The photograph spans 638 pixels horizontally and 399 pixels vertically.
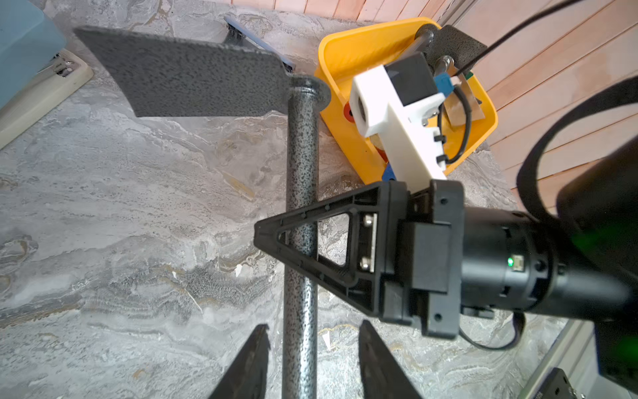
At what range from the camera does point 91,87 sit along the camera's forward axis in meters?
0.25

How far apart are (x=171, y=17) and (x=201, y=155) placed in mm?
202

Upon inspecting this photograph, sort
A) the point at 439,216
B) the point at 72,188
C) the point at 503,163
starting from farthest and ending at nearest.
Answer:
the point at 503,163
the point at 72,188
the point at 439,216

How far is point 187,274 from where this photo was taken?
0.23 meters

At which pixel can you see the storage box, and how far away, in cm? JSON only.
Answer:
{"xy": [344, 52], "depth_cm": 34.6}

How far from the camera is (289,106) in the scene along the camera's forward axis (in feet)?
0.52

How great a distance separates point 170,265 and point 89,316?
0.224ft

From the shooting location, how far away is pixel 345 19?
1.575 ft

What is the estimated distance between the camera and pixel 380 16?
20.21 inches

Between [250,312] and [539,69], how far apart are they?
0.71 metres

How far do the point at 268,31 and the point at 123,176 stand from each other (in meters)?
0.30

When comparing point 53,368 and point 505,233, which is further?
point 53,368

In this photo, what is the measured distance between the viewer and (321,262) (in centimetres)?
13.1

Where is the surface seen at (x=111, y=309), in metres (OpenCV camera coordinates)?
(-0.183, 0.090, 0.202)

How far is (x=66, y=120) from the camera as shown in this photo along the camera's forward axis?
0.23 metres

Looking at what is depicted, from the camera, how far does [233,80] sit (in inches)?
5.47

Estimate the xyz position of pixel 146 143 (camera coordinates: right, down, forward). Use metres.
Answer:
(-0.188, -0.063, 0.251)

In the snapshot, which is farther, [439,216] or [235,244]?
[235,244]
